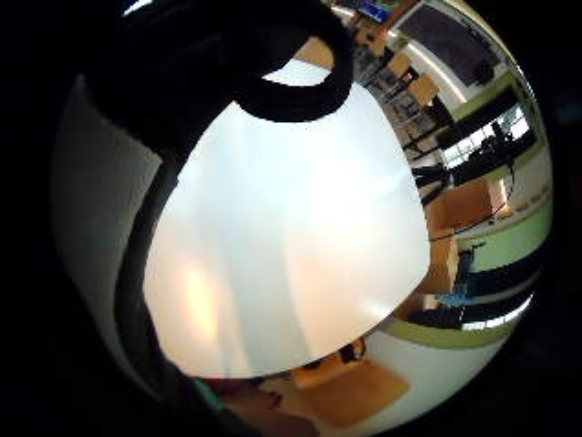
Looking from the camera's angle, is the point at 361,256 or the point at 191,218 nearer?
the point at 191,218

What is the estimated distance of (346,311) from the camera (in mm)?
191

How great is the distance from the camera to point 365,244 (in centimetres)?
21.7

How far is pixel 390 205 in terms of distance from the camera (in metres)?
0.251

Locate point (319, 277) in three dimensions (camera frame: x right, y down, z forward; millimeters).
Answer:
(40, 83, 185)

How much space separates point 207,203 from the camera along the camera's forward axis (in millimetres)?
147

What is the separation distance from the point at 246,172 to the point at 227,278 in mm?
132

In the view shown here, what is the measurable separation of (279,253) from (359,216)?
145 millimetres

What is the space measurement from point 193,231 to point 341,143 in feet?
0.881

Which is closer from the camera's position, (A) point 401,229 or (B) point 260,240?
(B) point 260,240

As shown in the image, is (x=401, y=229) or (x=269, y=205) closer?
(x=269, y=205)

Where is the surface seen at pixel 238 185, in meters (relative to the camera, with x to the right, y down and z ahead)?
(-0.064, -0.040, 0.161)

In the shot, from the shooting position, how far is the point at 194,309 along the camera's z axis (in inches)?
5.04

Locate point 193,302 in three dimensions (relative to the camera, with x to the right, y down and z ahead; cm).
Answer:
(-11.8, 10.3, 12.9)

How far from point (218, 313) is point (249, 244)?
100mm

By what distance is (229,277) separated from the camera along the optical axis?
150 mm

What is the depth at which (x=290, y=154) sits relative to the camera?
7.33 inches

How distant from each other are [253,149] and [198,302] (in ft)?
0.688

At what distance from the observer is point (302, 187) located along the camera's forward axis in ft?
0.614

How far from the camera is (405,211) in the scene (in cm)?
27.0

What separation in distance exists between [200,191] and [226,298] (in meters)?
0.133
